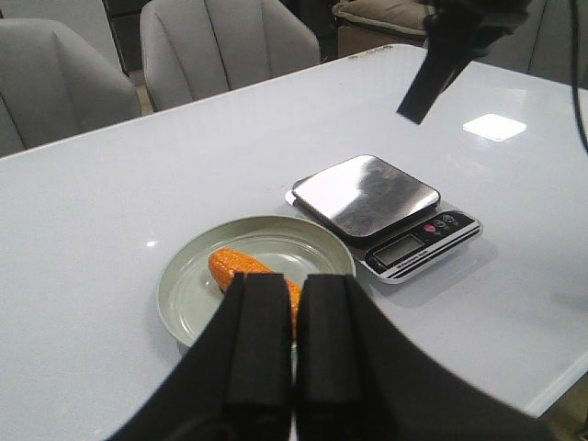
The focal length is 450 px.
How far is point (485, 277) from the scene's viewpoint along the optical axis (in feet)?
1.526

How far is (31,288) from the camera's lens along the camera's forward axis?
1.653 feet

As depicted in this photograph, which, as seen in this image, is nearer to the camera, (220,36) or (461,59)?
(461,59)

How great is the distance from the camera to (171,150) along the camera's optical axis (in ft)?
2.484

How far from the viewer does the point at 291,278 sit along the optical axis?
1.554ft

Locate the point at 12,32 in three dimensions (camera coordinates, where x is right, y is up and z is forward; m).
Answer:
(-0.609, 0.361, 0.978)

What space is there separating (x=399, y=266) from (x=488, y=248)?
12.0 centimetres

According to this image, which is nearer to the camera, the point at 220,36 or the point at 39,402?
the point at 39,402

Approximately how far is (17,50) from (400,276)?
97.2cm

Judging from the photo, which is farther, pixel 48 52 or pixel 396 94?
pixel 48 52

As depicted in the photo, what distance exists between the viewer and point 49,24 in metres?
1.023

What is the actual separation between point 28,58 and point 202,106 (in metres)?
0.421

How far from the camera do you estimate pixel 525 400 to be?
356 mm

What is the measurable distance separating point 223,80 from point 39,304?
0.894 m

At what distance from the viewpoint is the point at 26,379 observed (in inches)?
15.91

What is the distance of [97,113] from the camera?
1.040 meters

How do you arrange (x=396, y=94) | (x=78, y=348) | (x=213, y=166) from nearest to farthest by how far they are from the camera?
(x=78, y=348)
(x=213, y=166)
(x=396, y=94)

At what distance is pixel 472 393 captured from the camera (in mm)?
67

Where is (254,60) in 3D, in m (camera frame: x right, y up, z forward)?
(-0.111, 0.389, 1.257)

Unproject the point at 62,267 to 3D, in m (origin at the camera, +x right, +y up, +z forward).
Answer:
(-0.270, -0.079, 0.528)

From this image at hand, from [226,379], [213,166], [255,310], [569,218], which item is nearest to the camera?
[226,379]

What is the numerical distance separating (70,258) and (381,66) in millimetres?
764

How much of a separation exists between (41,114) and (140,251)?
0.673 meters
